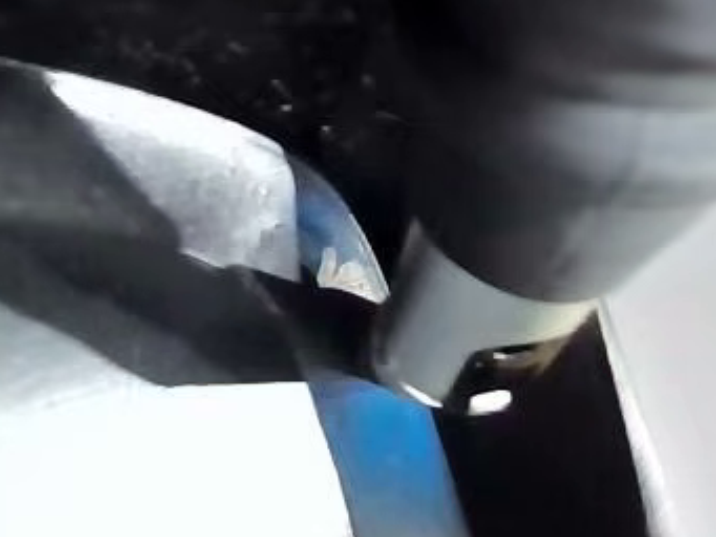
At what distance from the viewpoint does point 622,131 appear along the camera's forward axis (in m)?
0.064

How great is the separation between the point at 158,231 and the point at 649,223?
0.290 ft

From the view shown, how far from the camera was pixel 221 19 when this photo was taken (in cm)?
10.9

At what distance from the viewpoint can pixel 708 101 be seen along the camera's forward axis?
0.065m

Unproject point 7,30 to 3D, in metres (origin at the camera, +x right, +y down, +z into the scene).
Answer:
(-0.068, -0.046, 0.120)

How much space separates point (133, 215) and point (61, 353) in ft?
0.105

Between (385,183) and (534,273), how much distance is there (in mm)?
35

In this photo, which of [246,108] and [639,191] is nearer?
[639,191]

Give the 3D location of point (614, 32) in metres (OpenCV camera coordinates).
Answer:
(0.024, -0.022, 0.058)

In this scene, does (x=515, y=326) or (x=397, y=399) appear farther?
(x=397, y=399)

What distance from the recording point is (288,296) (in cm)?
12.3

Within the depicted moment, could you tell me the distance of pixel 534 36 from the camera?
6.0cm

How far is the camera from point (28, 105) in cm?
11.8

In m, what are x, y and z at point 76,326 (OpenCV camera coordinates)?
(-0.055, 0.011, 0.125)

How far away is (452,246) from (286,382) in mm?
55

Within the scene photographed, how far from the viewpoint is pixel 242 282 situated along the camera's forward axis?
12.4cm

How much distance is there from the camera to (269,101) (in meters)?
0.115

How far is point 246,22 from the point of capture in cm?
10.8

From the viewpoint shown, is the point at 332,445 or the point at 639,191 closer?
the point at 639,191

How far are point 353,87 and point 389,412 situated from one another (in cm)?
6.3

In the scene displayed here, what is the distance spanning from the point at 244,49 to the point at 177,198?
0.031 m
